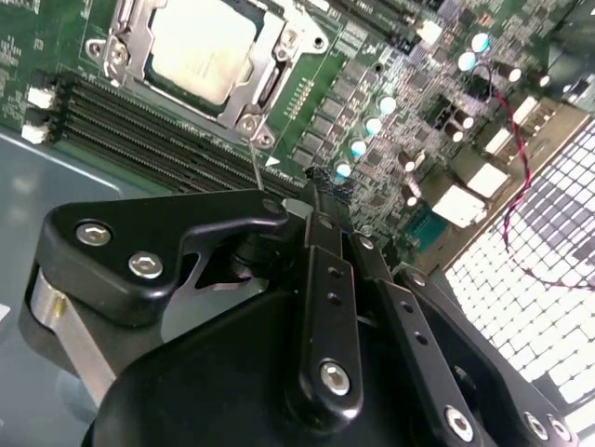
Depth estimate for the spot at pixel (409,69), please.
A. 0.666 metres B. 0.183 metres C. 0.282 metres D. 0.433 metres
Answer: B. 0.183 metres
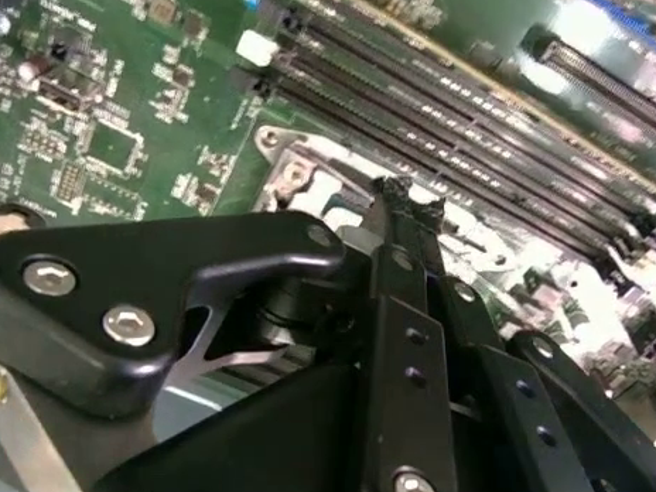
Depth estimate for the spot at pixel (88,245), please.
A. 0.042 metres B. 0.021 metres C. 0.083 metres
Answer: C. 0.083 metres
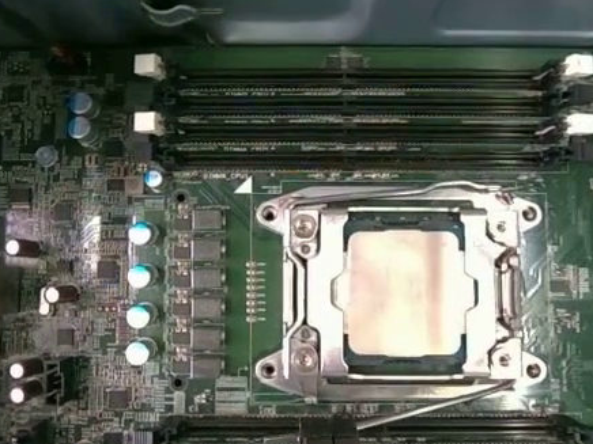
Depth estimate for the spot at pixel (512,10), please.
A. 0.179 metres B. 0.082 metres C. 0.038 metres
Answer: A. 0.179 metres
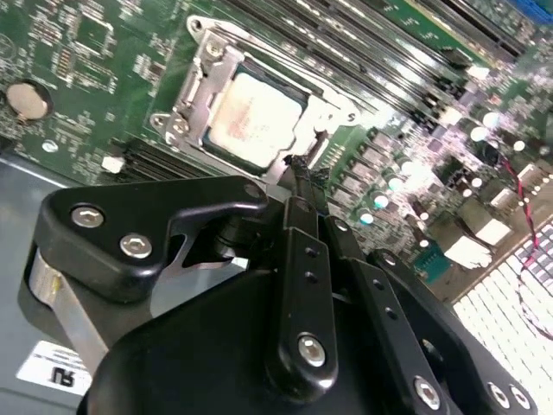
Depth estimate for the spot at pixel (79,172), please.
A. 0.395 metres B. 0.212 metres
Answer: B. 0.212 metres
